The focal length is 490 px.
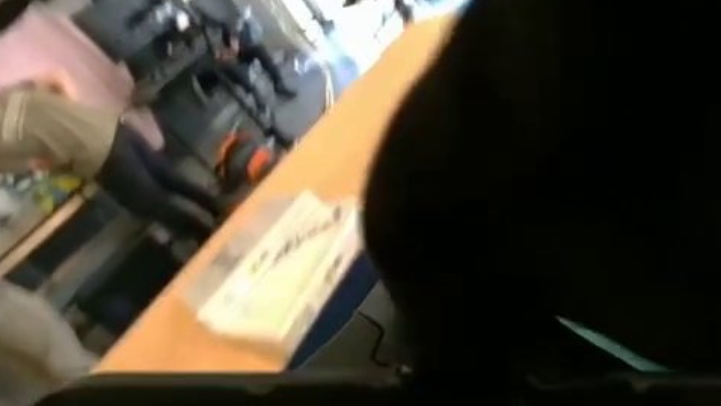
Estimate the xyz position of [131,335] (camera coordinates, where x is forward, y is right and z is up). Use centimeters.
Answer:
(111.7, -50.1, -29.2)

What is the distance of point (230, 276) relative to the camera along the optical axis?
1.008 m

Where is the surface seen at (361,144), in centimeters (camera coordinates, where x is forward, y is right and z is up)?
(120.2, 0.4, 14.5)

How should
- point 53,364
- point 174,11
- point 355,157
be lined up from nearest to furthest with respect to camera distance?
point 355,157, point 53,364, point 174,11

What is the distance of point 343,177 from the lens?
44.59 inches

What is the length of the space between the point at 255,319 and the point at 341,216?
0.773 ft

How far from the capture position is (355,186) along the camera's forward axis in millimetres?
1064

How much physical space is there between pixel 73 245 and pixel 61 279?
0.199 metres

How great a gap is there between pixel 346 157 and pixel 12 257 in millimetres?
2160

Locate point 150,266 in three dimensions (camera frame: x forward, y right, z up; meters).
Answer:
(2.666, -1.106, -0.332)

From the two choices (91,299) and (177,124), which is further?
(177,124)

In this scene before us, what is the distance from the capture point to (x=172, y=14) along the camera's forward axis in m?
3.021

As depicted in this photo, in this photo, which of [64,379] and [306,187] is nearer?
[306,187]

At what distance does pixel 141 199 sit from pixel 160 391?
2.733 m

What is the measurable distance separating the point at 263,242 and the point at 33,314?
1757 mm

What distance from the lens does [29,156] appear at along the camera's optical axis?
240.8 centimetres

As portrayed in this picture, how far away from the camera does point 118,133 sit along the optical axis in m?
2.488

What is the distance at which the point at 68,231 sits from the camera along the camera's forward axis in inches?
108.41

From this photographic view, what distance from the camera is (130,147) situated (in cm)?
251.5

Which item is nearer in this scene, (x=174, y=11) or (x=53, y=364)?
(x=53, y=364)

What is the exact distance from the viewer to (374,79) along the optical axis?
1.472m

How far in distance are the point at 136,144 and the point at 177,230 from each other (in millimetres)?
486

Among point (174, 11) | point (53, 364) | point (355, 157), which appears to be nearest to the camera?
point (355, 157)
